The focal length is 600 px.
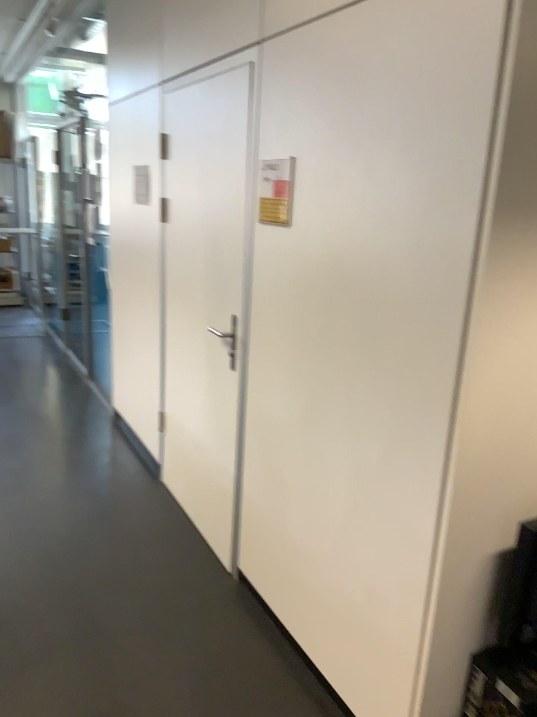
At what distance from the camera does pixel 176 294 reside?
3.02m

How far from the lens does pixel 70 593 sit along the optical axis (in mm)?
2396

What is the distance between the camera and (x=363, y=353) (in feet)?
5.43

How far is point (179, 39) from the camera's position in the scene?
2.52 meters

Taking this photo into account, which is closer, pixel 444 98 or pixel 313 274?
pixel 444 98

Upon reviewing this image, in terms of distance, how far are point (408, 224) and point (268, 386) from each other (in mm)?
907

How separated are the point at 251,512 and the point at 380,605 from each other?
0.82 meters

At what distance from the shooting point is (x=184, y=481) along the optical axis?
303cm

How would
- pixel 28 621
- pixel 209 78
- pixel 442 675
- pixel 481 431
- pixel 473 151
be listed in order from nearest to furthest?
pixel 473 151 < pixel 481 431 < pixel 442 675 < pixel 28 621 < pixel 209 78

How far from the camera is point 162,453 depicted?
3.39m

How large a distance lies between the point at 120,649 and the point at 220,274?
1.46 metres

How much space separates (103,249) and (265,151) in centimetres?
198

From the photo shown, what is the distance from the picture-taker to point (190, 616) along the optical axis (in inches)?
90.7

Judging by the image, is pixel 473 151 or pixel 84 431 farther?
pixel 84 431

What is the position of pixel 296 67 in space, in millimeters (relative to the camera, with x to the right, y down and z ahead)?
(90, -881, 1863)

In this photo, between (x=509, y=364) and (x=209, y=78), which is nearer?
(x=509, y=364)

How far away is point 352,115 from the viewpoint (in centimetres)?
163

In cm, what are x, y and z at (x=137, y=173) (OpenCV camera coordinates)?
(-80, -109, 368)

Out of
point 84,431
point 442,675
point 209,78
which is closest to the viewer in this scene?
point 442,675

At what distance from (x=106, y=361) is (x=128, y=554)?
5.66 feet

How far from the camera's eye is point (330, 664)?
1938 mm

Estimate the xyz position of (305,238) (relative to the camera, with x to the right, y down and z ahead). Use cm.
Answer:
(12, -36, 190)

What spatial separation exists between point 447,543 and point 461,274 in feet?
2.24
